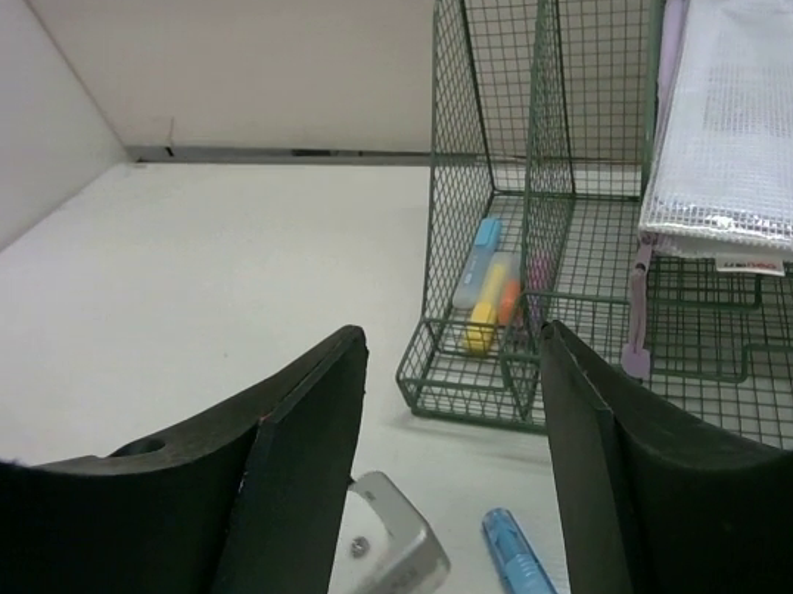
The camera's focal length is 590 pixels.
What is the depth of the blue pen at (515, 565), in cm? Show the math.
True size ≈ 2.4 cm
Edges: (500, 574), (534, 555)
Apparent size = √((534 − 500)² + (574 − 555)²) = 39 px
Distance = focal length × true size ÷ apparent size = 590 × 2.4 ÷ 39 = 36.3 cm
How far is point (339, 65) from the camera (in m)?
0.745
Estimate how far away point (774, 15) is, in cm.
39.2
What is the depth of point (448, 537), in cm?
38.7
